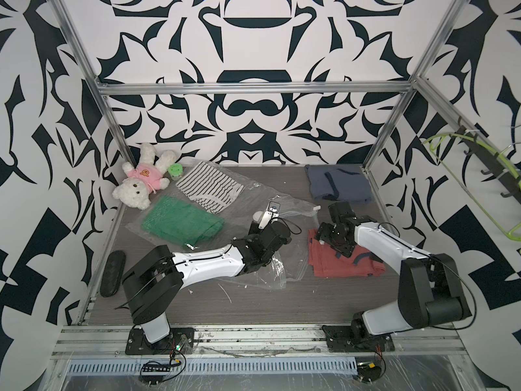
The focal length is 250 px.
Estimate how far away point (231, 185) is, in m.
1.13
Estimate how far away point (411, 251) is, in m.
0.50
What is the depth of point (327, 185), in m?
1.14
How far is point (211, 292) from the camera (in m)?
0.85
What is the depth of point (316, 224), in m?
0.96
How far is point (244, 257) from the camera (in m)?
0.60
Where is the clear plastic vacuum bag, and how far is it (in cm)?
(211, 207), 105.2 cm
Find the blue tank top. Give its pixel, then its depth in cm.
(330, 181), 114.7 cm
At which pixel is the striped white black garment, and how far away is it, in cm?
(216, 191), 111.6 cm
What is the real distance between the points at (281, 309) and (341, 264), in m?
0.27
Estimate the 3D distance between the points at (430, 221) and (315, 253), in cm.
41.4
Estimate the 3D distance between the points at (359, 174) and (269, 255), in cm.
76.2
